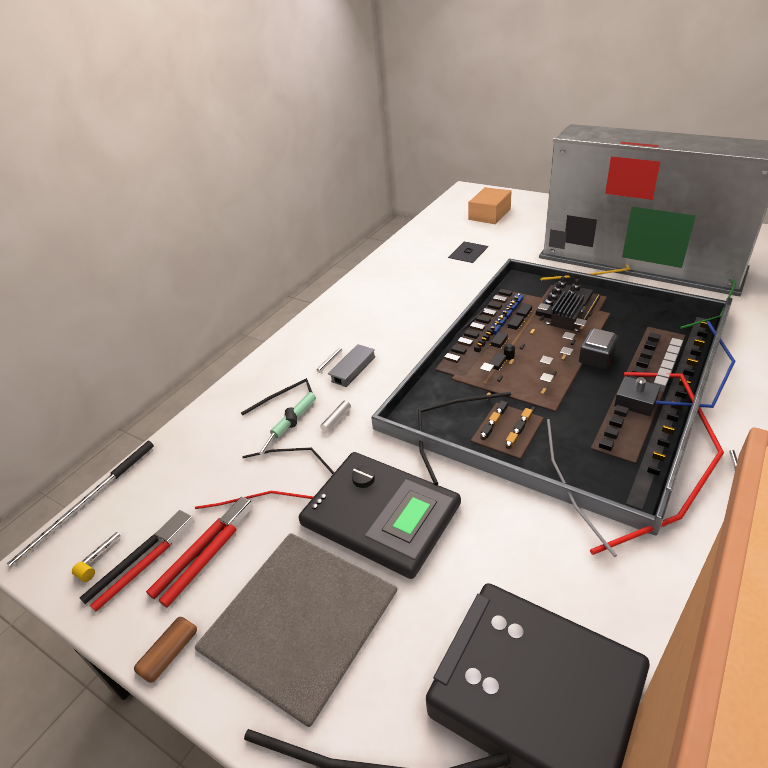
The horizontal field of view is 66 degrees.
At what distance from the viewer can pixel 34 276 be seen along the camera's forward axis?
2.393 meters

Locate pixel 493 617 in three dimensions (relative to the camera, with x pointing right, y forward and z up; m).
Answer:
(0.220, 1.190, -0.470)

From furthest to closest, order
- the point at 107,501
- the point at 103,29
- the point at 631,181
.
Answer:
the point at 103,29, the point at 631,181, the point at 107,501

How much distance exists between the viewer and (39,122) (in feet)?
7.366

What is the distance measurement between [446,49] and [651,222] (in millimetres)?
2199

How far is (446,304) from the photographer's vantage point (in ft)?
7.390

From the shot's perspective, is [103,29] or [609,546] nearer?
[609,546]

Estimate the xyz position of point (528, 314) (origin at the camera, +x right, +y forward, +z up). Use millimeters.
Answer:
(514, 2105, 247)

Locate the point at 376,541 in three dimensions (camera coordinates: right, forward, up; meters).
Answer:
(-0.018, 1.406, -0.375)

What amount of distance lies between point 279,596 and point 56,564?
1.992 ft

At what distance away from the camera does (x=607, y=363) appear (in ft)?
5.998

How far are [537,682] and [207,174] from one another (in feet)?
9.028

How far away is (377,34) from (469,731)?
4012 mm

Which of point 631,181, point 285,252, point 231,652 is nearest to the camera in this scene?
point 231,652

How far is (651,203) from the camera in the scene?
2.110 metres

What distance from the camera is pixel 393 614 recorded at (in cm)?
131.3

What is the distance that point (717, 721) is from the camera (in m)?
0.430

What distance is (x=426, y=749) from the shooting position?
1103 millimetres

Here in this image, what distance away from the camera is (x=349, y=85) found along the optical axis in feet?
12.272

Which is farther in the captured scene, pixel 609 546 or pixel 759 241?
pixel 759 241

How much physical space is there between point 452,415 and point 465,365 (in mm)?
229

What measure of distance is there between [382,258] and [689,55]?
1.994 meters

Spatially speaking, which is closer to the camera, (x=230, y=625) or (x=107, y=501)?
(x=230, y=625)
